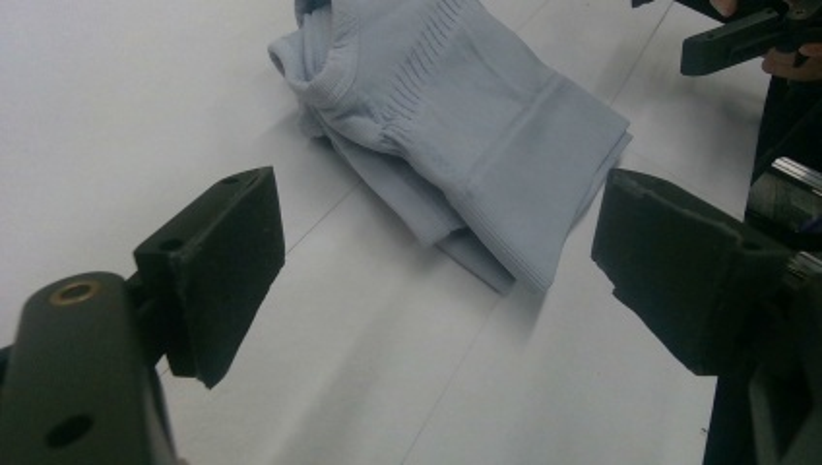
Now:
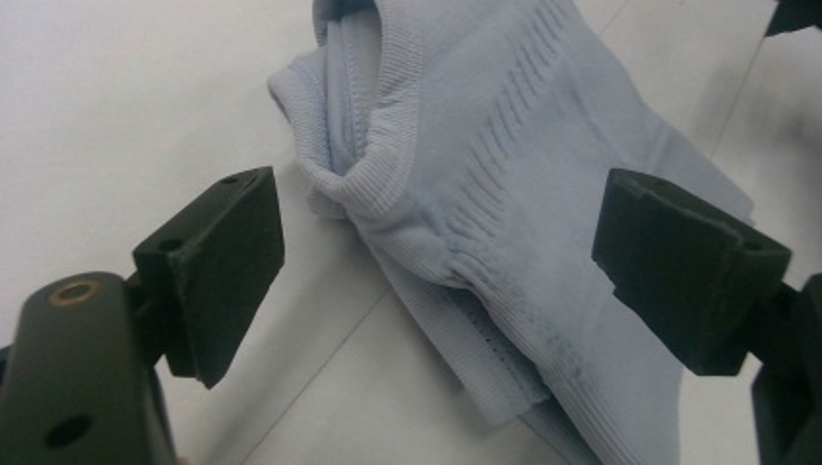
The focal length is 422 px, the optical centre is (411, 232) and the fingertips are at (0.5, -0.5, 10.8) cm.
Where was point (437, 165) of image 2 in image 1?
[372, 80]
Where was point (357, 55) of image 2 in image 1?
[321, 26]
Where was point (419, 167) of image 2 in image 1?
[360, 80]
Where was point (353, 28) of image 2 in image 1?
[319, 14]
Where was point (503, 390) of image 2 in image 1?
[427, 218]
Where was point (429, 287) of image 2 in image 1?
[378, 165]
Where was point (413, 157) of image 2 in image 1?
[355, 73]
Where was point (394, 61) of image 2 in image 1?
[341, 21]
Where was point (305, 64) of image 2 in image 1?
[291, 36]
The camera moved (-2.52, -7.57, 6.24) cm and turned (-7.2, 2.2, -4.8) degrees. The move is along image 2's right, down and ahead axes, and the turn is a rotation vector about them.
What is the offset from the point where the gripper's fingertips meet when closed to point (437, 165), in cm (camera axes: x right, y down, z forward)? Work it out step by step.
In image 1: (372, 80)
Lens distortion: small
Without the rotation = (372, 80) rotated by (7.2, -2.2, 4.8) degrees = (369, 13)
Disparity in y = 13 − 165 = -152 px
Pixels from centre = 13 − 232 = -219 px
Depth = (focal length × move down − pixels from centre × move ahead) / disparity = (422 × (-7.57) − (-219) × 6.24) / (-152) = (-3194.54 − (-1366.56)) / (-152) = -1827.98 / (-152) = 12.0 cm
Right of the camera = (x − centre x) × depth / focal length = (437 − 411) × 12.0 / 422 = 0.7 cm
Down from the camera = (y − centre y) × depth / focal length = (165 − 232) × 12.0 / 422 = -1.9 cm
From the fingertips = (right, down, depth) − fingertips = (0.7, -1.9, 12.0) − (0.5, -0.5, 10.8) = (0.2, -1.4, 1.2) cm
Between the fingers? no
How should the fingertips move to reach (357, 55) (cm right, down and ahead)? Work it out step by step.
In image 1: (321, 26)
Lens distortion: small
Without the rotation = (321, 26) rotated by (7.2, -2.2, 4.8) degrees = (318, -55)
Disparity in y = -55 − 55 = -110 px
Pixels from centre = -55 − 232 = -287 px
Depth = (focal length × move down − pixels from centre × move ahead) / disparity = (422 × (-7.57) − (-287) × 6.24) / (-110) = (-3194.54 − (-1790.88)) / (-110) = -1403.66 / (-110) = 12.8 cm
Right of the camera = (x − centre x) × depth / focal length = (357 − 411) × 12.8 / 422 = -1.6 cm
Down from the camera = (y − centre y) × depth / focal length = (55 − 232) × 12.8 / 422 = -5.4 cm
From the fingertips = (right, down, depth) − fingertips = (-1.6, -5.4, 12.8) − (0.5, -0.5, 10.8) = (-2.1, -4.9, 2.0) cm
Between the fingers? no
